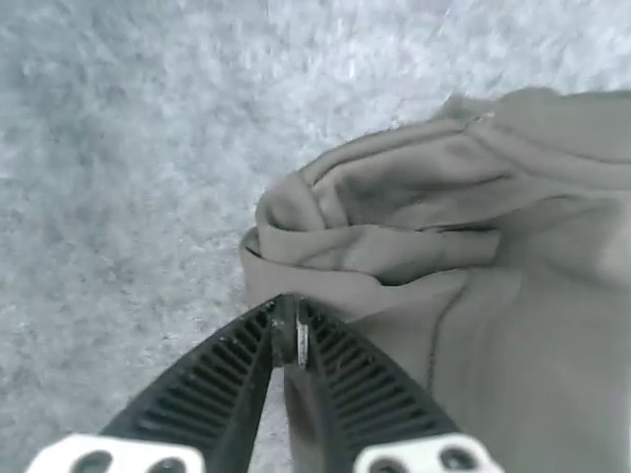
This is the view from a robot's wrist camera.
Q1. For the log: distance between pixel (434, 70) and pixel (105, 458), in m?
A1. Around 0.130m, point to point.

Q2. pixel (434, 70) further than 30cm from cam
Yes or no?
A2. no

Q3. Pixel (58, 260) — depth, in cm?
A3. 13.7cm, roughly.

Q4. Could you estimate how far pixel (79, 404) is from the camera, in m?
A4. Depth: 0.149m.

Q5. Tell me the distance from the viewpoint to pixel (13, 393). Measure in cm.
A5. 14.4cm from the camera.

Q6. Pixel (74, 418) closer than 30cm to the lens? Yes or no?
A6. yes

